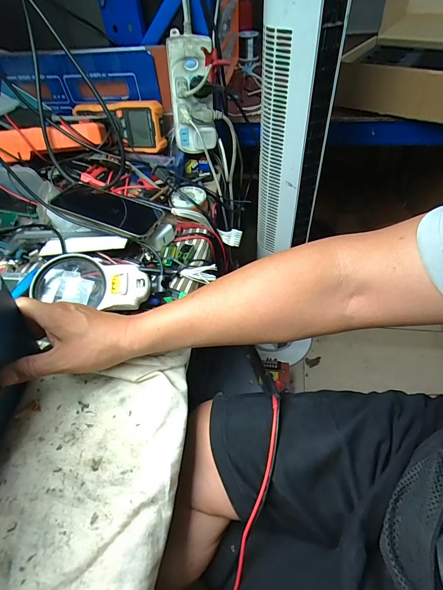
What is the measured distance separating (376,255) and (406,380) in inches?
37.11

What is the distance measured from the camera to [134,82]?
0.56 metres

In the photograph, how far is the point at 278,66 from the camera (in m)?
0.50

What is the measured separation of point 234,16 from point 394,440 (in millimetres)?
934

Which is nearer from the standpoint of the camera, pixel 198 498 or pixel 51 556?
pixel 51 556

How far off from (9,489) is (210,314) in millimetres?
249

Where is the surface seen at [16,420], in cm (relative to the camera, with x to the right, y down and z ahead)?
(-22.0, 13.5, 34.7)

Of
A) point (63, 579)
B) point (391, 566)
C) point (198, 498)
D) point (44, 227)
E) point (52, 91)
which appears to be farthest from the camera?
point (52, 91)

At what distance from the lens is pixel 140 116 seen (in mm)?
565

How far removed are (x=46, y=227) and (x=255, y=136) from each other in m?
0.46

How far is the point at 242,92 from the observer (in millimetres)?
757

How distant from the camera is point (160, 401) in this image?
355 mm

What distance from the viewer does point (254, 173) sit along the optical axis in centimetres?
97.0

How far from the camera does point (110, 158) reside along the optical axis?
1.710 ft

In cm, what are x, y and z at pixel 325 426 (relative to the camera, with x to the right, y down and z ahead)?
(12.4, 15.8, 38.8)

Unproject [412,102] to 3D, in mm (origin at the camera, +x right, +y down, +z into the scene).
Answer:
(399, -402, 676)

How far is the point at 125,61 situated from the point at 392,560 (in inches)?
29.54

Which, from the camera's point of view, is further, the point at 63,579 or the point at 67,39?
the point at 67,39

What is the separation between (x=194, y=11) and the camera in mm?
487

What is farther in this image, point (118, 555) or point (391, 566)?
point (391, 566)

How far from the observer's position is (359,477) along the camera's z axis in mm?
359

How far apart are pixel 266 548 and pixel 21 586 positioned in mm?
249

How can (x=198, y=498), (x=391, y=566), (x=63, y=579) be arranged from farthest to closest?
1. (x=198, y=498)
2. (x=391, y=566)
3. (x=63, y=579)
